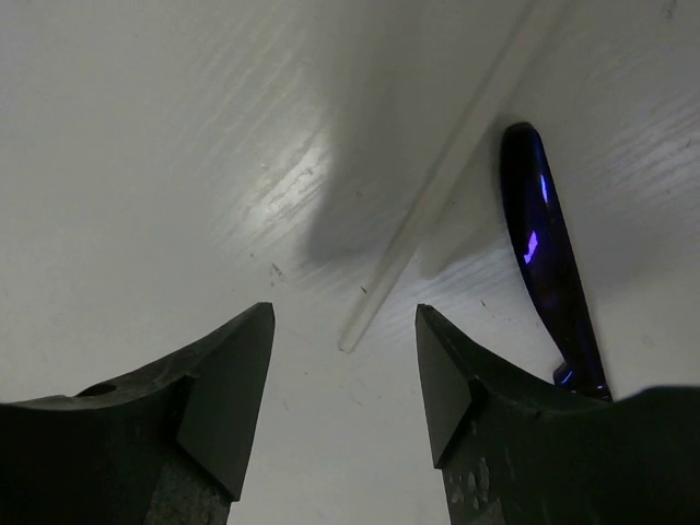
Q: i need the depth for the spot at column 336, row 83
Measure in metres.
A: 0.126
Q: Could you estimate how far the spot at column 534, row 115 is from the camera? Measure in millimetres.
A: 119
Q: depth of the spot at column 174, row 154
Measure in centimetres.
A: 14.9
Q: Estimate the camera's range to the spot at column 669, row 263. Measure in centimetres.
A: 13.4
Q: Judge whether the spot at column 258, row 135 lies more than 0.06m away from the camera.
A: yes
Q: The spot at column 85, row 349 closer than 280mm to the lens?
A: yes
